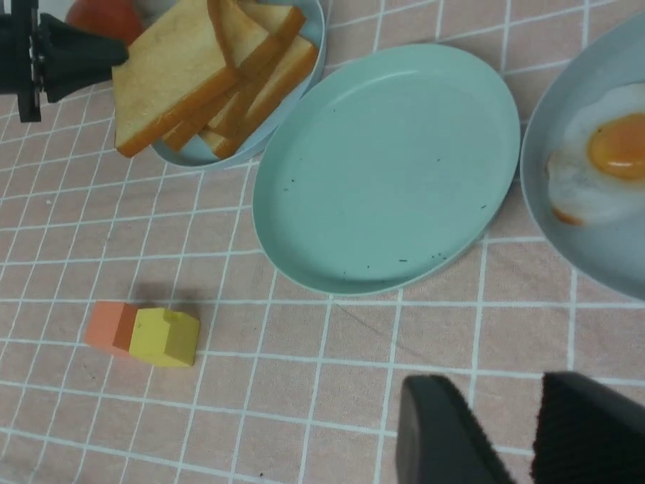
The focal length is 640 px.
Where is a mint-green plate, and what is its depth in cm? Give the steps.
Pixel: (385, 171)
Edges: (262, 246), (511, 95)
Apparent size = √((511 − 262)² + (246 − 95)²) = 291 px
True size ≈ 18.7 cm
Depth = focal length × true size / apparent size = 640 × 18.7 / 291 = 41.1 cm
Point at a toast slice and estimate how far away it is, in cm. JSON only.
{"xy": [177, 73], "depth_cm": 50.8}
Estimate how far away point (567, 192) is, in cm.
35.6
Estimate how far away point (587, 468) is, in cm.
8.8
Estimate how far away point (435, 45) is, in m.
0.43
